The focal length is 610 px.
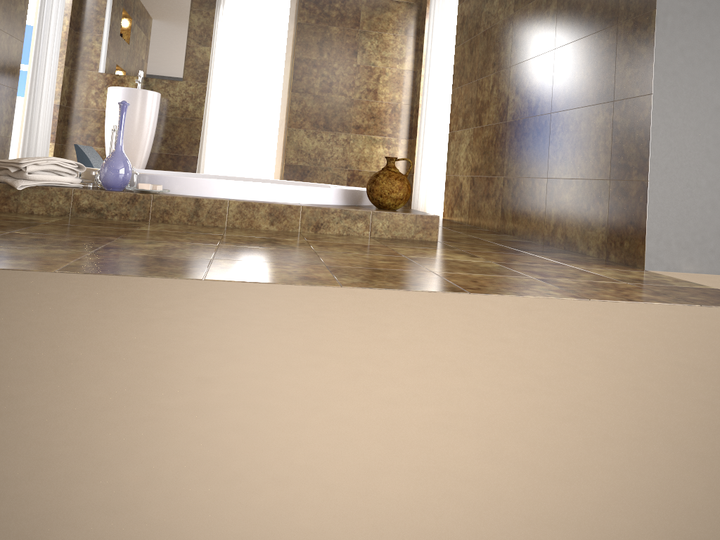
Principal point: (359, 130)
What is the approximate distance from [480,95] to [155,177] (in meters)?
2.44

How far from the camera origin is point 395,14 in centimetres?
630

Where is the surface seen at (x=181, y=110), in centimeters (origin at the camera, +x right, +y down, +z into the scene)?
(-173, -19, 586)

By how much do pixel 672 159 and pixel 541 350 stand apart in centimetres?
175

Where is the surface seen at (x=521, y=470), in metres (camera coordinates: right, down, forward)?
(0.16, 0.33, 0.59)

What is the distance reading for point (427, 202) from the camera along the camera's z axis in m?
5.32

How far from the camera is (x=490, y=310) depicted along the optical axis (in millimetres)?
1366

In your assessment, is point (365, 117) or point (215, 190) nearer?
point (215, 190)

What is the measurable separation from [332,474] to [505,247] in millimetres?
2483

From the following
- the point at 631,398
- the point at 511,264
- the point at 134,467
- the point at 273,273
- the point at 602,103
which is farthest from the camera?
the point at 602,103

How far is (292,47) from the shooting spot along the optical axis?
6.21m

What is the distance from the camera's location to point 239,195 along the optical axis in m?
2.90

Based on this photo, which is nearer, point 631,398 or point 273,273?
point 631,398

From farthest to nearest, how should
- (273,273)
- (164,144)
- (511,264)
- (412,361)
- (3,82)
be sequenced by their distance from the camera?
(164,144)
(3,82)
(511,264)
(273,273)
(412,361)

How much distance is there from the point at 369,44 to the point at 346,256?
4.35m

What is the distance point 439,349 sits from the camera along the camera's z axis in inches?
39.5

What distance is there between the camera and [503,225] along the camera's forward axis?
3803 millimetres

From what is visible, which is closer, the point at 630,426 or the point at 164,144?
the point at 630,426

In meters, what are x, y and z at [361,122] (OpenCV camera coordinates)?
(0.02, -0.08, 6.16)

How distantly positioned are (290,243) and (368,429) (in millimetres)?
1692

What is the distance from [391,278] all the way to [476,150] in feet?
9.27

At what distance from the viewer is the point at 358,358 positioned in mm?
918

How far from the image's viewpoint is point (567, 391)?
841mm
